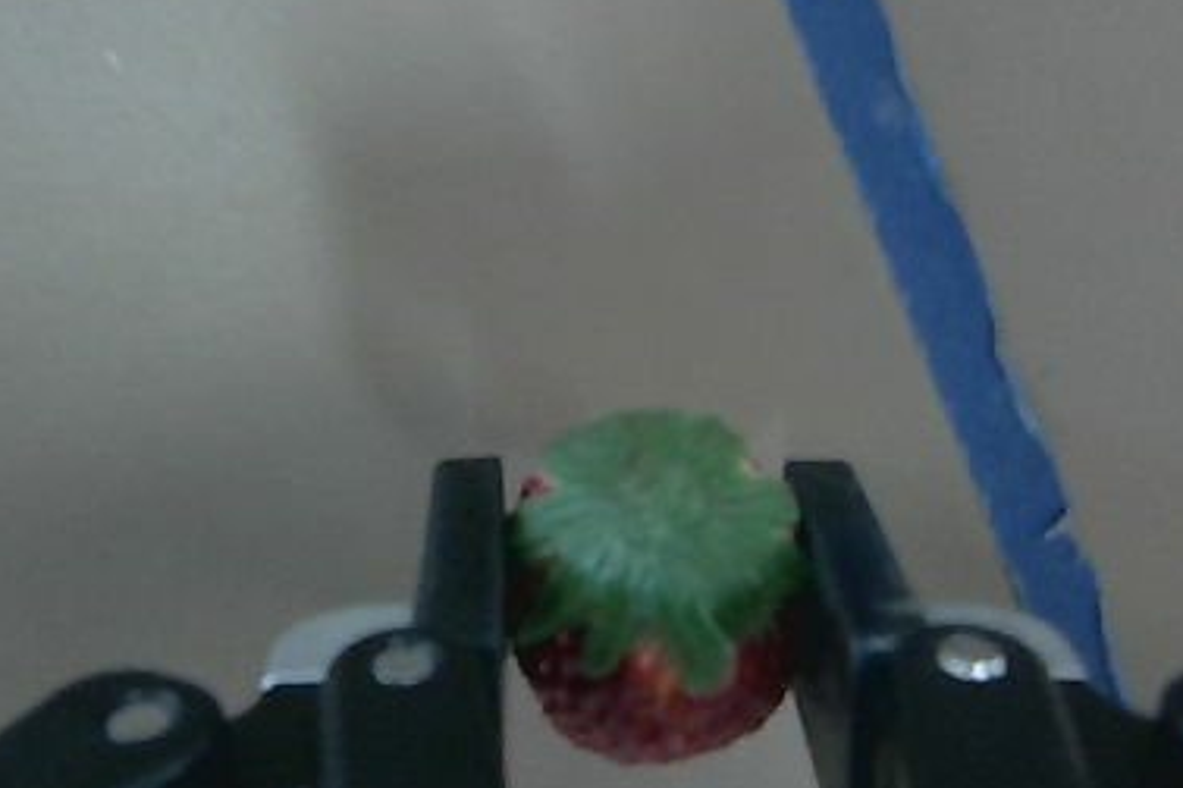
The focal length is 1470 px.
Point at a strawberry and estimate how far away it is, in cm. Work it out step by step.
Location: (654, 538)
Edge pixels: (655, 412), (655, 761)
Size in the image = 761 − 412 = 349 px
Actual size ≈ 3.5 cm
Depth = focal length × actual size / size in the image = 1470 × 3.5 / 349 = 14.7 cm
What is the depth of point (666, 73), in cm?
15.9
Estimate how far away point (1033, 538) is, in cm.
17.5
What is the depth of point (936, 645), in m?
0.116
